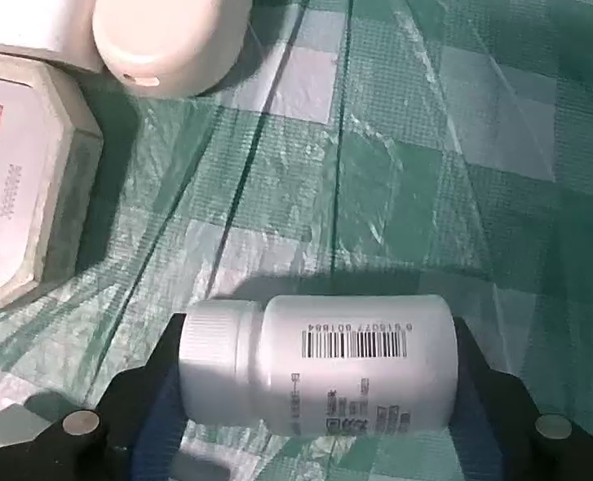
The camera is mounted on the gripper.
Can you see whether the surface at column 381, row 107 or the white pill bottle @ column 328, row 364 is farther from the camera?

Of the surface at column 381, row 107 and the white pill bottle @ column 328, row 364, the more distant from the viewpoint is the surface at column 381, row 107.

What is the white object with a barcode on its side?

A pill bottle

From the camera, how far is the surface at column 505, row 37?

The surface at column 505, row 37 sits 11.8 cm from the camera.

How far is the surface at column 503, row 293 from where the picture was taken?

Relative to the camera, the surface at column 503, row 293 sits at a depth of 12.2 cm.

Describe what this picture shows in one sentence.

A white pill bottle lies on its side between two black gripper fingers on a green and white checked covering, with other pale objects at the upper left.

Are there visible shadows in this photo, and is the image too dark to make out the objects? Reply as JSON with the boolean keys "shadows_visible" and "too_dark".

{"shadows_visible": true, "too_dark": false}

